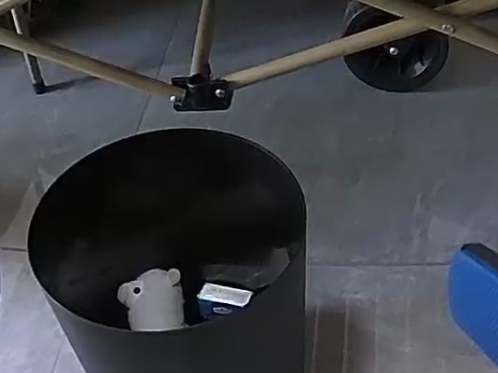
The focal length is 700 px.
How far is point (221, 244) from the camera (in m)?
0.67
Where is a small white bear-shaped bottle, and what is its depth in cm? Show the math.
Position in the image: (151, 297)
Endpoints: (124, 304), (183, 297)
Size in the image = √((183 − 124)² + (304 − 297)²) = 59 px
Real size ≈ 5.8 cm
Distance = focal length × real size / size in the image = 700 × 5.8 / 59 = 68.8 cm
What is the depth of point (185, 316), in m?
0.66
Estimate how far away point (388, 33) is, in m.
0.53
